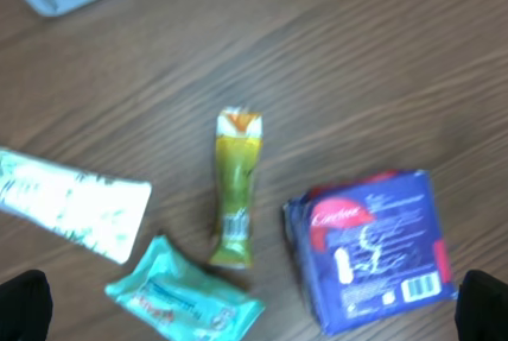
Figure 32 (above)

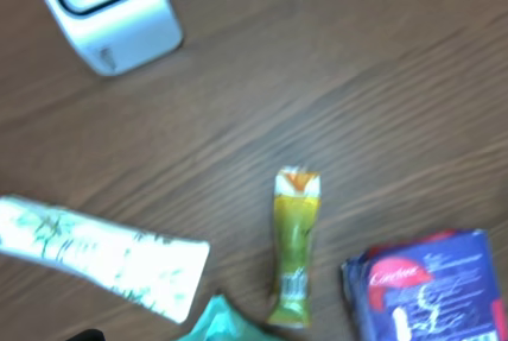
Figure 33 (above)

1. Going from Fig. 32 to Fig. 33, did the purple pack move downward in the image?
yes
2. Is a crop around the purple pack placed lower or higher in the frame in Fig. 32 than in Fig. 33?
higher
